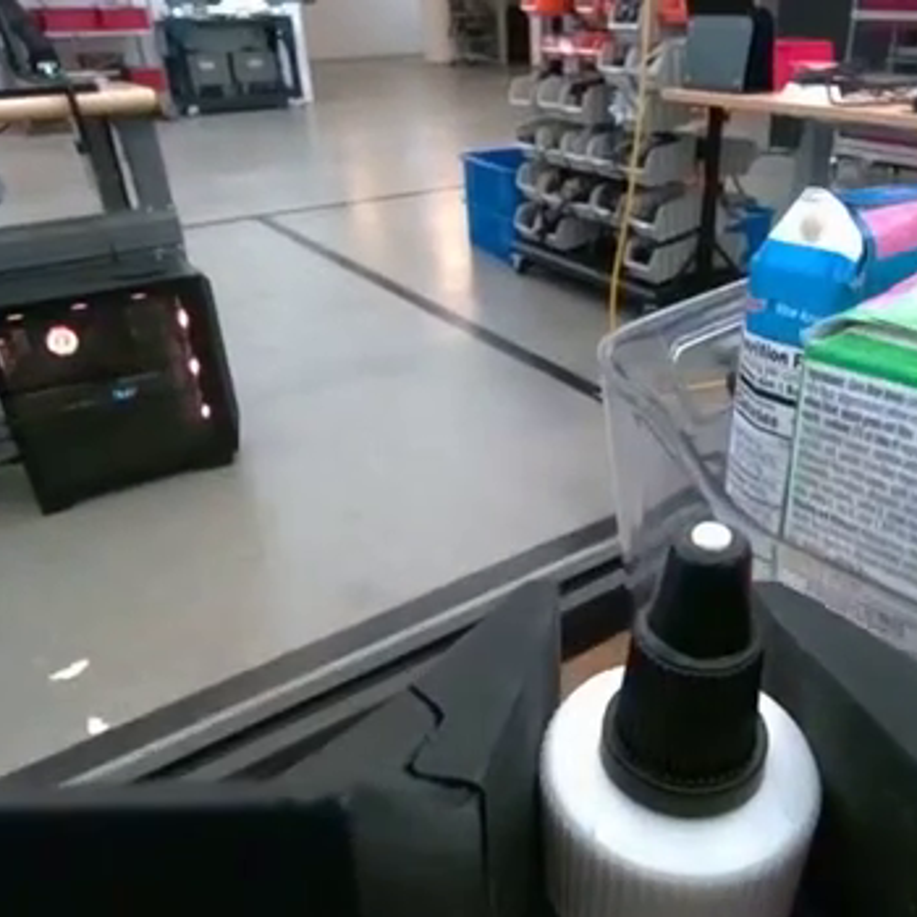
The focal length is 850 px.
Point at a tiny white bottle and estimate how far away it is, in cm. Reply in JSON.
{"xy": [674, 758], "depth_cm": 7.1}
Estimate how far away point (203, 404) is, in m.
2.091
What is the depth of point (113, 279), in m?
1.923
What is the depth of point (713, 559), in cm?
6.8
